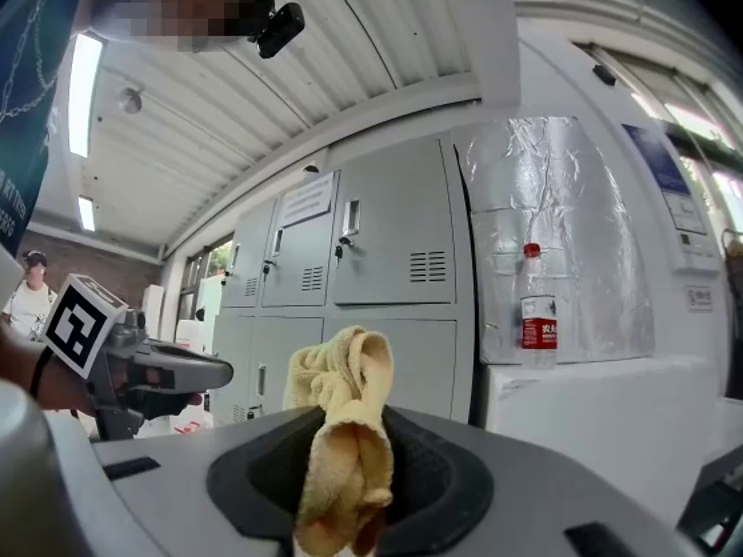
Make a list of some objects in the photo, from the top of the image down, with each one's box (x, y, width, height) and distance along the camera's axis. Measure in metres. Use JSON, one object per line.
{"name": "gray metal locker", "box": [328, 137, 127, 168], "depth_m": 0.423}
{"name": "gray metal locker", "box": [261, 173, 78, 133], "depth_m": 0.566}
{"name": "gray metal locker", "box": [221, 200, 55, 108], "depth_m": 0.734}
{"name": "gray metal locker", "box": [211, 313, 44, 112], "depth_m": 0.671}
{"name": "gray metal locker", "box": [249, 317, 74, 97], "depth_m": 0.560}
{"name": "gray metal locker", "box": [323, 320, 133, 98], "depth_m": 0.353}

